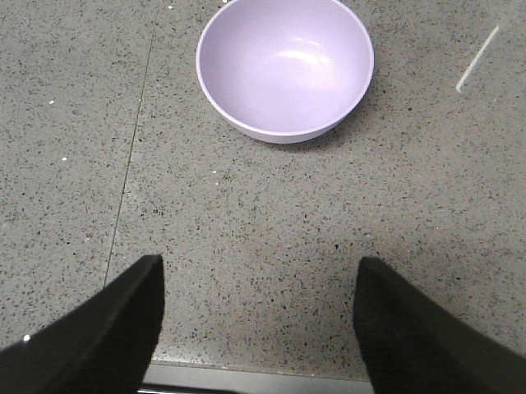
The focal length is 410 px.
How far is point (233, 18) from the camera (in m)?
0.334
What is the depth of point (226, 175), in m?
0.340
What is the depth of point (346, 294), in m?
0.306
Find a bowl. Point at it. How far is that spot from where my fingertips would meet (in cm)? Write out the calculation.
Where the fingertips would meet: at (263, 285), depth ≈ 12.0 cm
Bowl: at (285, 66), depth ≈ 36.0 cm
Forward = object depth − fingertip depth = 36.0 − 12.0 = 24.0 cm
Right of the fingertips ≈ 2.0 cm
Down from the fingertips ≈ -13.4 cm
Straight-line distance = √(forward² + right² + down²) = √(24.0² + 2.0² + (-13.4)²) = 27.6 cm
